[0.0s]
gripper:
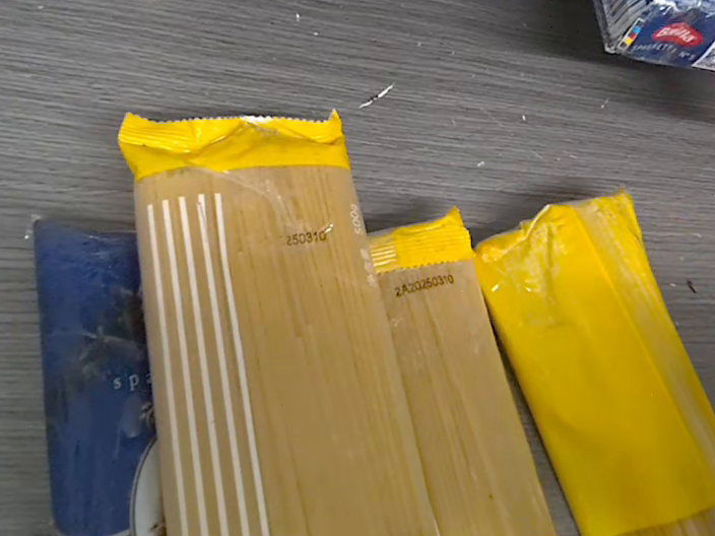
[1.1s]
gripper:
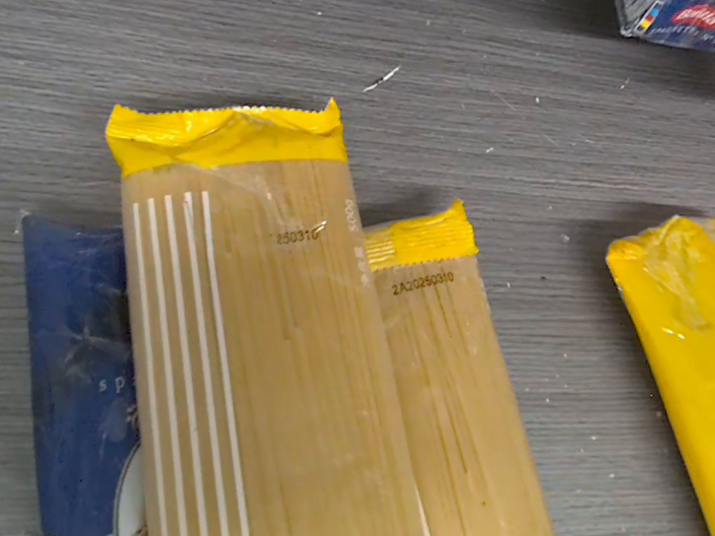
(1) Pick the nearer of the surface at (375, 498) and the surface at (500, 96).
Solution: the surface at (375, 498)
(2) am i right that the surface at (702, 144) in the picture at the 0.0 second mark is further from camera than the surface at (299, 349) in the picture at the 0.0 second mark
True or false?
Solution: true
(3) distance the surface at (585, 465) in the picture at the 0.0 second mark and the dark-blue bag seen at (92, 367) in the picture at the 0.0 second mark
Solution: 7.3 in
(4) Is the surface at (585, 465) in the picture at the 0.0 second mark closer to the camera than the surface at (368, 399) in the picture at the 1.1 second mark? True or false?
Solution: false
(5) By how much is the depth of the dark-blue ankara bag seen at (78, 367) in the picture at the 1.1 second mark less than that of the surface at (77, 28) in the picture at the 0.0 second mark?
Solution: 2.9 in
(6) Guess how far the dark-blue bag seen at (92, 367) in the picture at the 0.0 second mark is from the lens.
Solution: 9.2 in
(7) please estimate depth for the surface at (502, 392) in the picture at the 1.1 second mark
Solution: 10.4 in
